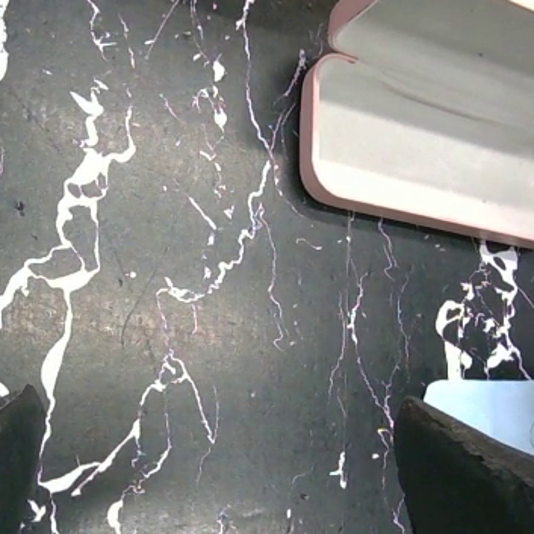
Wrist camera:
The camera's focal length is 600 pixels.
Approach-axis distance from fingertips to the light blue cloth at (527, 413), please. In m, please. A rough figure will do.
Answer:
0.09 m forward.
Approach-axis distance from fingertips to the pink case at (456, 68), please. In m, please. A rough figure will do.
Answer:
0.19 m forward.
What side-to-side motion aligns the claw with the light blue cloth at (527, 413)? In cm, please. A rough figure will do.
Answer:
It comes to 16 cm right.
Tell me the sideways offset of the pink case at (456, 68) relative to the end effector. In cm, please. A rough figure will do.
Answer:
For the pink case at (456, 68): 11 cm right.
